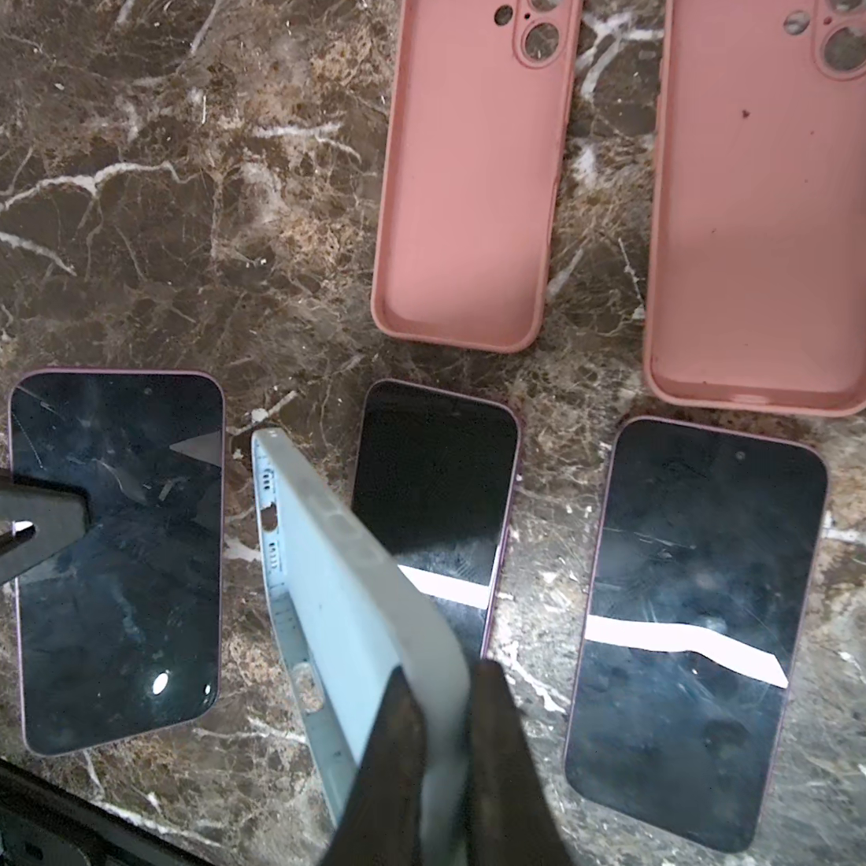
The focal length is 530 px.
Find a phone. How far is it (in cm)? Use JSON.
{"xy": [713, 497], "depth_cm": 19.0}
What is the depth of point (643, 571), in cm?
20.0
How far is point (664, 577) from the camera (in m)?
0.198
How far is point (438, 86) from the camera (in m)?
0.224
